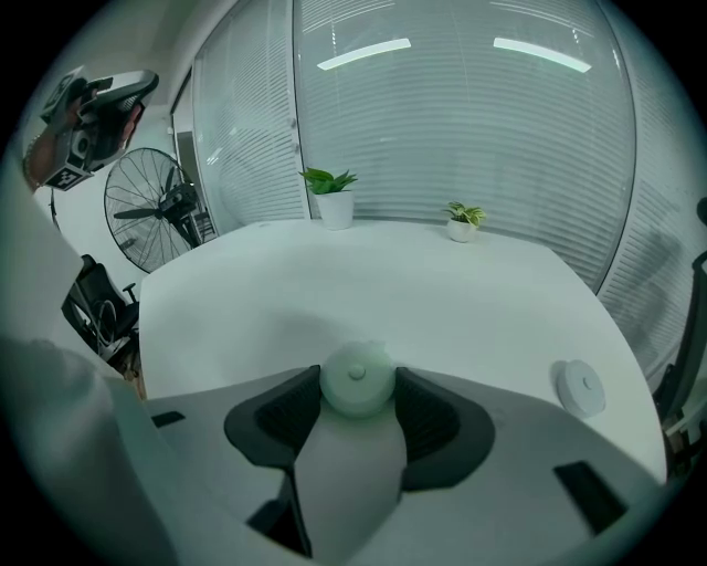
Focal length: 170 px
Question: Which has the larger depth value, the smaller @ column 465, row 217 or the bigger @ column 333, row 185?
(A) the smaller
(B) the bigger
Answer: (B)

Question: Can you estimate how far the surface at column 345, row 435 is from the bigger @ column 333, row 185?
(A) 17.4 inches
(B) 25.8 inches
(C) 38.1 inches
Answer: (A)

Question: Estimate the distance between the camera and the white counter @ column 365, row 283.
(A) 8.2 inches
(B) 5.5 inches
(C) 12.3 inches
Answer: (A)

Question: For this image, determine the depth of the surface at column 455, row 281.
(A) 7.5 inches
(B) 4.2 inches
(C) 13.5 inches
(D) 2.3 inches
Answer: (A)

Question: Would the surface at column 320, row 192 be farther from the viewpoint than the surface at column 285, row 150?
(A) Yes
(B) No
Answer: (B)

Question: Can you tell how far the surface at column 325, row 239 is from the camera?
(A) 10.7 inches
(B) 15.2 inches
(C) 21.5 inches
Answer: (B)

